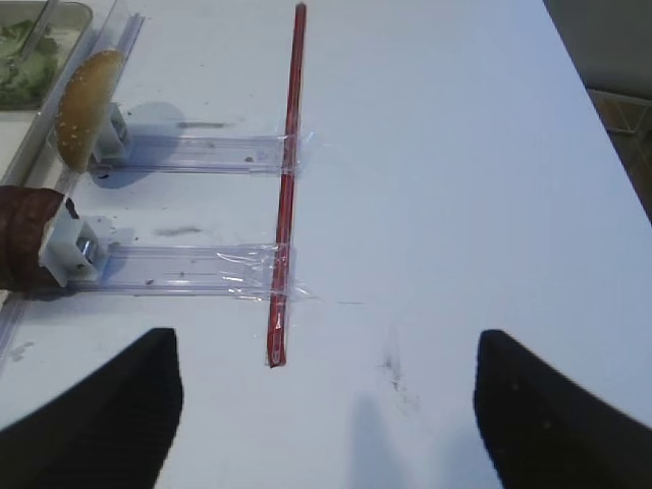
gap between jaw tips and the dark red-brown patty located at <25, 245> in mm?
239 millimeters.

Is the red rod located at <290, 172> left or right of the gripper, and by how much in mm?
Left 28 millimeters.

find the forward offset of the red rod located at <290, 172> from the fingertips along the gripper's axis
Report lengths in mm.
283 millimeters.

